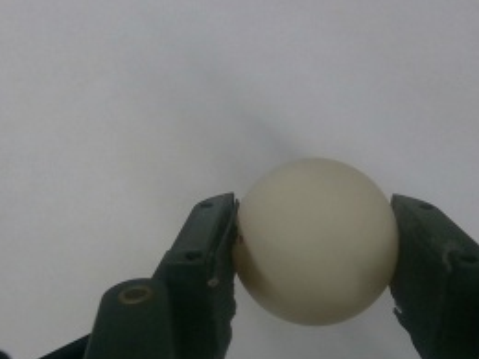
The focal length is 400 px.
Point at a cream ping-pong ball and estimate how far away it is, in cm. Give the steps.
Position in the image: (314, 251)
Opposite edges: (315, 159), (315, 324)
Apparent span = 324 - 159 = 165 px
Actual span ≈ 3.9 cm
Distance from the camera = focal length · actual span / apparent span = 400 · 3.9 / 165 = 9.5 cm
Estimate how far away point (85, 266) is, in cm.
20.5
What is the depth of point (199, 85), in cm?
24.3
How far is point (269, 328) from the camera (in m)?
0.205
